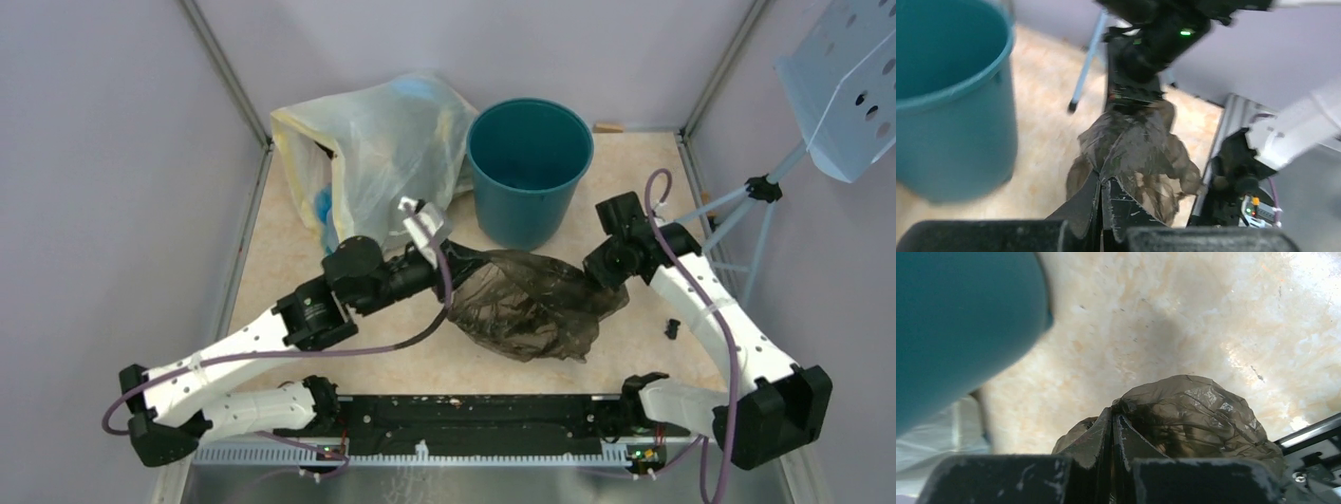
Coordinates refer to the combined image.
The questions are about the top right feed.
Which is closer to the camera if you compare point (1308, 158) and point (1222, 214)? Point (1222, 214).
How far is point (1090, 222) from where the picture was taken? 7.8 centimetres.
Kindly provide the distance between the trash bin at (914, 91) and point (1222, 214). 58.6 centimetres.
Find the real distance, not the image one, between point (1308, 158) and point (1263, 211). 20.7 centimetres.
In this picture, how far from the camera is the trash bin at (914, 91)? 46.1 centimetres.
